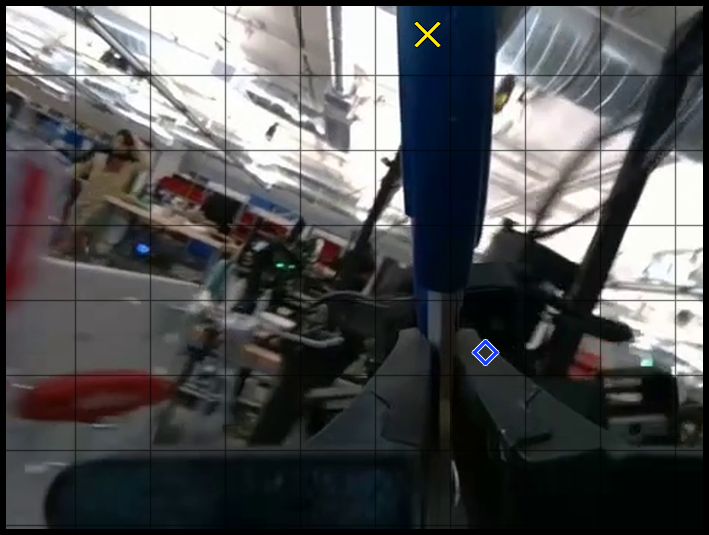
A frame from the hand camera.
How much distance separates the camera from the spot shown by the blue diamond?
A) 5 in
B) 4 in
B)
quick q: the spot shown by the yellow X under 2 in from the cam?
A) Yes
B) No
B)
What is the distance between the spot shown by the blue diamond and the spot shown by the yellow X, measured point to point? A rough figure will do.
2 in
